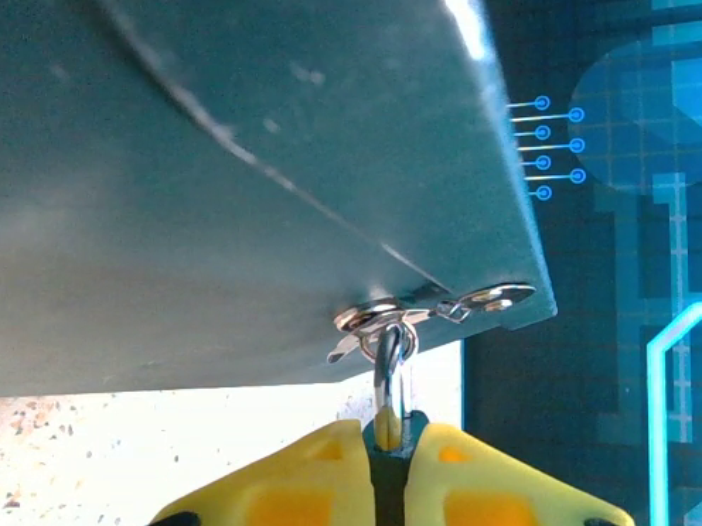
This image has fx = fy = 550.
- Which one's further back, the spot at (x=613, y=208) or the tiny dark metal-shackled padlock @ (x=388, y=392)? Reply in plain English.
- Between the tiny dark metal-shackled padlock @ (x=388, y=392) and the spot at (x=613, y=208), the one that lies farther from the camera is the spot at (x=613, y=208).
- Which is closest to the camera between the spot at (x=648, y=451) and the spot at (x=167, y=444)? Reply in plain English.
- From the camera's viewpoint, the closer of the spot at (x=648, y=451) and the spot at (x=167, y=444) is the spot at (x=167, y=444).
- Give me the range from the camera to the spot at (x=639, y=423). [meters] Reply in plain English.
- Relative to the camera, the spot at (x=639, y=423) sits at a depth of 0.601 m.
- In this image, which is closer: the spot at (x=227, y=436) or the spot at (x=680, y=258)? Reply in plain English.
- Between the spot at (x=680, y=258) and the spot at (x=227, y=436), the nearer to the camera turns out to be the spot at (x=227, y=436).
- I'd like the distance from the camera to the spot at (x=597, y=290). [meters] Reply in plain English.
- The camera sees the spot at (x=597, y=290) at a depth of 0.624 m.
